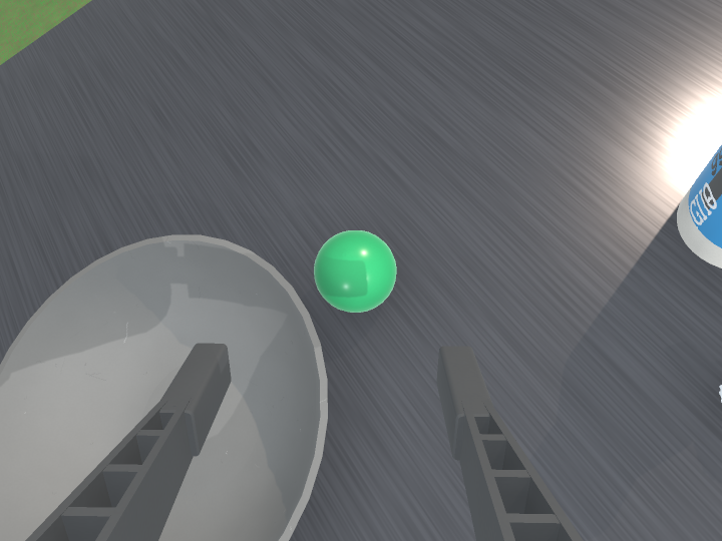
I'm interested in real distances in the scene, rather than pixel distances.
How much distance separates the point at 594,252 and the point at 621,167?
4.9 cm

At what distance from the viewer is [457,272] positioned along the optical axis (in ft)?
0.800

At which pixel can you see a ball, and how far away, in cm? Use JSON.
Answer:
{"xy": [355, 271], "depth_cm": 21.5}

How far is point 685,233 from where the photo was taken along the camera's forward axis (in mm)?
221

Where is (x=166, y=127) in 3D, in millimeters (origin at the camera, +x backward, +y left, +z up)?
(-331, 132, 97)

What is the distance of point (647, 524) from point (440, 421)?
0.086m

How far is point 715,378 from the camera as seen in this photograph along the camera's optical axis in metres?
0.201

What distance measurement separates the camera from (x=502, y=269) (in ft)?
0.784

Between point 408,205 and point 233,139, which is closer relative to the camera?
point 408,205

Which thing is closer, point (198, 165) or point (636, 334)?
point (636, 334)

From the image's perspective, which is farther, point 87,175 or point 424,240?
point 87,175

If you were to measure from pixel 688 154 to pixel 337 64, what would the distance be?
0.207 m

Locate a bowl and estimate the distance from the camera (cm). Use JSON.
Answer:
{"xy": [130, 363], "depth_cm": 25.7}

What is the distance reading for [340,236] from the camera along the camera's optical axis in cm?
22.5

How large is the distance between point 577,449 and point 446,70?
218 mm

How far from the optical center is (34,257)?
1.031 ft

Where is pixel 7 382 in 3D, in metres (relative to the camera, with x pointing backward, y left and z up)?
(-0.226, 0.164, -0.052)

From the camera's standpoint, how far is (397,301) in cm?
24.6

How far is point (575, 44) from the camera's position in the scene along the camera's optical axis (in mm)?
278
